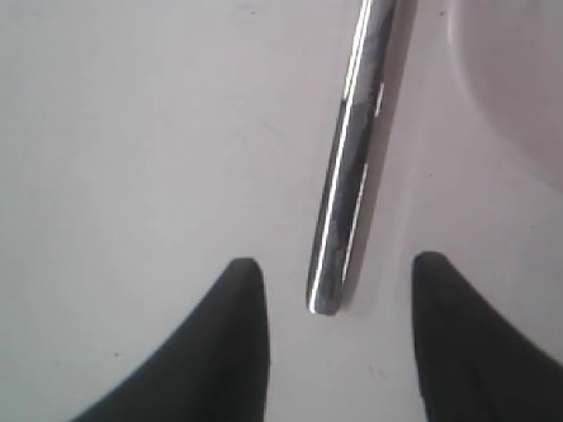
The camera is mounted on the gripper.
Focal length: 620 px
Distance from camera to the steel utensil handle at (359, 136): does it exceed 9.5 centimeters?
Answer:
Yes
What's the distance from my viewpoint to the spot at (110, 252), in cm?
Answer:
The camera is 19 centimeters from the spot at (110, 252).
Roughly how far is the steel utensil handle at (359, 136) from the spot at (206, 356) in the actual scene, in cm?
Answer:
8 centimeters
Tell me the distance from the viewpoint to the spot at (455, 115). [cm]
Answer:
15 centimeters, roughly.
